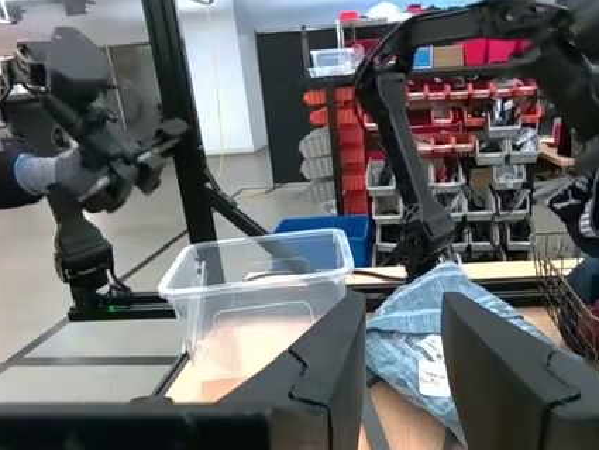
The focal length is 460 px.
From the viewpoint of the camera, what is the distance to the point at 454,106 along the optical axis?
7.426 feet

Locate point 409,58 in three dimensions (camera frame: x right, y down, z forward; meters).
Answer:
(0.171, -0.259, 0.694)

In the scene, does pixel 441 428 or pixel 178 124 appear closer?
pixel 441 428

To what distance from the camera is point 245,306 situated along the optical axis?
1.972 feet

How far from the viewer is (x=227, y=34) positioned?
5439 mm

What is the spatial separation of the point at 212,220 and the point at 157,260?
301.9cm

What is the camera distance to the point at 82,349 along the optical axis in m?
2.543

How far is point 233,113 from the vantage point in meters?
5.647

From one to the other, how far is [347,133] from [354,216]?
544 mm

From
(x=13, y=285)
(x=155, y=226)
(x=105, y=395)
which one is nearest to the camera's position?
(x=105, y=395)

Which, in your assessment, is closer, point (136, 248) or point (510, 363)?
point (510, 363)

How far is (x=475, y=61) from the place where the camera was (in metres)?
2.158

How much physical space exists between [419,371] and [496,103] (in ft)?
6.591

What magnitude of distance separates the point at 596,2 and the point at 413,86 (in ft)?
6.313

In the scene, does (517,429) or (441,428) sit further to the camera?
(441,428)

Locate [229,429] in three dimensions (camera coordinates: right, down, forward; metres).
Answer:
(-0.005, 0.016, 0.035)

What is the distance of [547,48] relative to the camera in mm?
486

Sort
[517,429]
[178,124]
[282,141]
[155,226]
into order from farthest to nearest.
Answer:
1. [282,141]
2. [155,226]
3. [178,124]
4. [517,429]

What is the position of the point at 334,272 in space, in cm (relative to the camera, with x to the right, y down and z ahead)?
(4.6, 6.1, 58.0)

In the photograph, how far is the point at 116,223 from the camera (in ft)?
15.098

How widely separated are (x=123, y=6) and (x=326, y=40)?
2.198 metres

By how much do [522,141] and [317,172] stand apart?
4.220 feet

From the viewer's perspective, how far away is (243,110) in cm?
562.2
